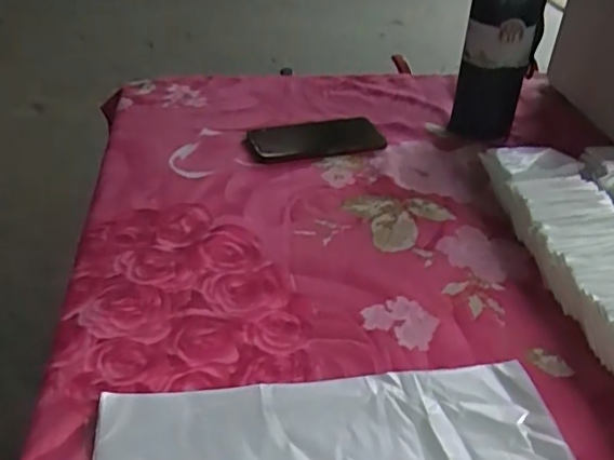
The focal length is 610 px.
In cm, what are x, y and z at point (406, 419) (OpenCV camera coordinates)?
(7.0, 13.2, 42.6)

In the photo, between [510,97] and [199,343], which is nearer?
[199,343]

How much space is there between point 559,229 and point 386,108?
0.338m

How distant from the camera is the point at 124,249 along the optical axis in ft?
1.868

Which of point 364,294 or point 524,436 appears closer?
point 524,436

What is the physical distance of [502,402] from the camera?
17.18 inches

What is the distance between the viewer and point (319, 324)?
50.3 cm

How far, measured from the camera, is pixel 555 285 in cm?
53.1

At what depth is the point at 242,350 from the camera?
1.563 feet

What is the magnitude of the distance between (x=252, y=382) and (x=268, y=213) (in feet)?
0.678

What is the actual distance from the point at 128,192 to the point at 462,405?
0.405 m

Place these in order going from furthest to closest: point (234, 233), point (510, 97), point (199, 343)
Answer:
point (510, 97), point (234, 233), point (199, 343)

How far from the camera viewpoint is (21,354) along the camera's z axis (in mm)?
1264

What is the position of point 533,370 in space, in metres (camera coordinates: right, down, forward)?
(0.175, 0.109, 0.472)

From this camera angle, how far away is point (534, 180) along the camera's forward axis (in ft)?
2.011

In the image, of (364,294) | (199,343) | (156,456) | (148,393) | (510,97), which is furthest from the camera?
(510,97)

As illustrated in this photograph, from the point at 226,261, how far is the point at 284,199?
106mm

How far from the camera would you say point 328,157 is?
703 millimetres

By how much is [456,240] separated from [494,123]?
201mm

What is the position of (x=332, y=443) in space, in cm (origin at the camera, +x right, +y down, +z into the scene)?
(1.7, 14.2, 40.8)

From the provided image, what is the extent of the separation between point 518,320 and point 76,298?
1.226 ft

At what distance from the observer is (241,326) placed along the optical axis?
493 mm
